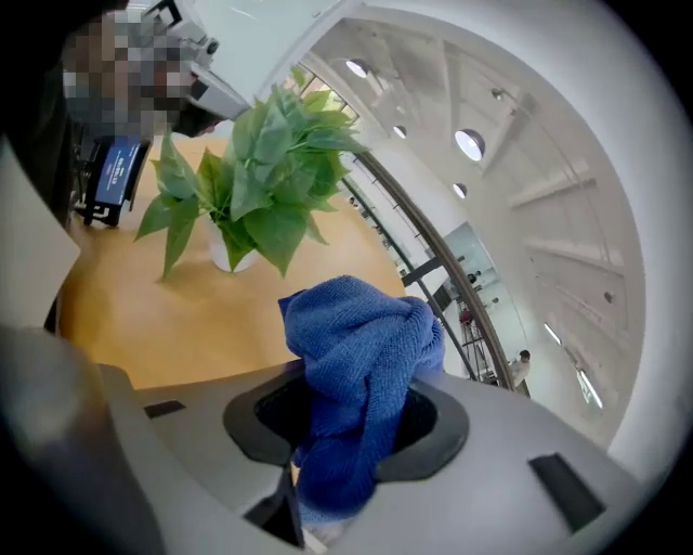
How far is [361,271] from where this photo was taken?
576 millimetres

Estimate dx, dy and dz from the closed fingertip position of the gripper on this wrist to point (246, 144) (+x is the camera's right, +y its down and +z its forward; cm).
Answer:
(-9.5, -18.7, 1.4)

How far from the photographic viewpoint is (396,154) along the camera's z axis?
5.412 metres

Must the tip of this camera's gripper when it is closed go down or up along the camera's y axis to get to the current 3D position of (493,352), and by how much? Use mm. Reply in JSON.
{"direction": "down", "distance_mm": 415}

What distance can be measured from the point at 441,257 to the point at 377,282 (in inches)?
18.63

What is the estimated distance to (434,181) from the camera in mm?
5159

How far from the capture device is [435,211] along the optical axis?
5.534m

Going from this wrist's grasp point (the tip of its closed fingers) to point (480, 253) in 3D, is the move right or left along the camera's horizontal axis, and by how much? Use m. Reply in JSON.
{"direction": "right", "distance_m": 5.184}

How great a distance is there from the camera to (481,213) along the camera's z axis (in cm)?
466.1

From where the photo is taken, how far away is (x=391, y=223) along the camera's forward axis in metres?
6.566

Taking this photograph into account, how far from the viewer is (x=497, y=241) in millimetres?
4684

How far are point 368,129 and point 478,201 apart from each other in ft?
17.005

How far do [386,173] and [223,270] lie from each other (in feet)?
3.254

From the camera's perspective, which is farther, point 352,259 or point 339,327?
point 352,259

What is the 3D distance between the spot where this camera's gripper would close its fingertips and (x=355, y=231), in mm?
681

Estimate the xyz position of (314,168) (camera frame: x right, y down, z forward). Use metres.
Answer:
(-0.041, -0.135, 0.176)

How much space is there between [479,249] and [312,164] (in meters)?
7.343

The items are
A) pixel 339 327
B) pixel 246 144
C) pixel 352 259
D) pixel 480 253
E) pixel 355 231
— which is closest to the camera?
pixel 339 327

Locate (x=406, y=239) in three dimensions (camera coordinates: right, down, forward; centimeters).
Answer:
(245.1, -165.1, 649.0)

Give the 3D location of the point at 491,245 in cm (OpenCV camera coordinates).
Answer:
(532.8, -123.2, 487.3)

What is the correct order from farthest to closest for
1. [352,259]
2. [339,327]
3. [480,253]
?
1. [480,253]
2. [352,259]
3. [339,327]

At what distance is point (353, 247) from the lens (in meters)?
0.635

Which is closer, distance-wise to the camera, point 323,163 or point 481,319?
point 323,163

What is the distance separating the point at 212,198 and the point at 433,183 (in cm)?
698.7

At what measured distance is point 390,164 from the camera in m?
5.684

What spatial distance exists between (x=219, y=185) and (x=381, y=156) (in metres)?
7.561

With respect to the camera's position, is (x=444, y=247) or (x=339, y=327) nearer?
(x=339, y=327)
